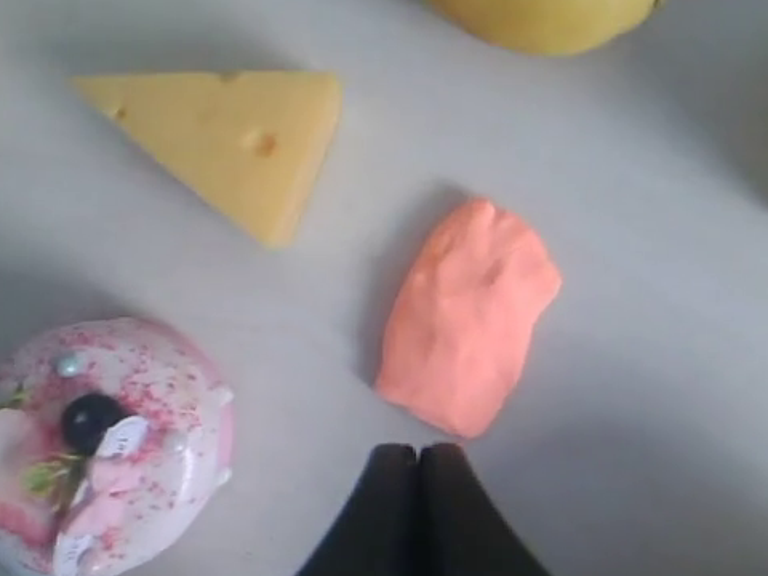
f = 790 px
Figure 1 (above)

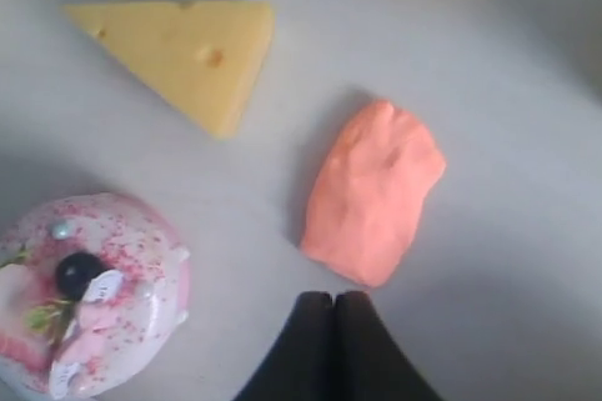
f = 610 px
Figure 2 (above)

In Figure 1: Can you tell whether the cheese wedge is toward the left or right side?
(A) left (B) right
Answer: A
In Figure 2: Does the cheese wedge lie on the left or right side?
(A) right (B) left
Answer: B
